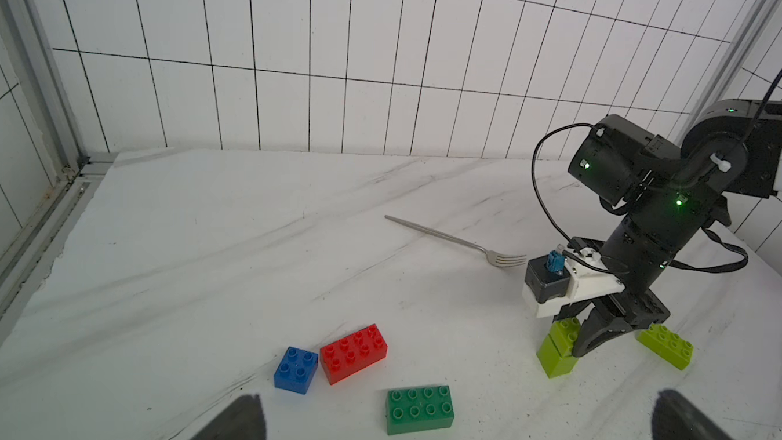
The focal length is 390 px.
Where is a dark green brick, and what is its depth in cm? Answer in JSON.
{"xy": [419, 408], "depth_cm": 37.2}
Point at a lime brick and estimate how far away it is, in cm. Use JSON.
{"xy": [667, 342], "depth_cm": 51.0}
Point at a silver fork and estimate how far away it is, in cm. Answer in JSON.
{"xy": [501, 261], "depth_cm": 56.6}
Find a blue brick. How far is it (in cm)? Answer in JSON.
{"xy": [296, 369], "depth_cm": 37.1}
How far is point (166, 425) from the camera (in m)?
0.327
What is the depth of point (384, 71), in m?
0.663
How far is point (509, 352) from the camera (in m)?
0.459
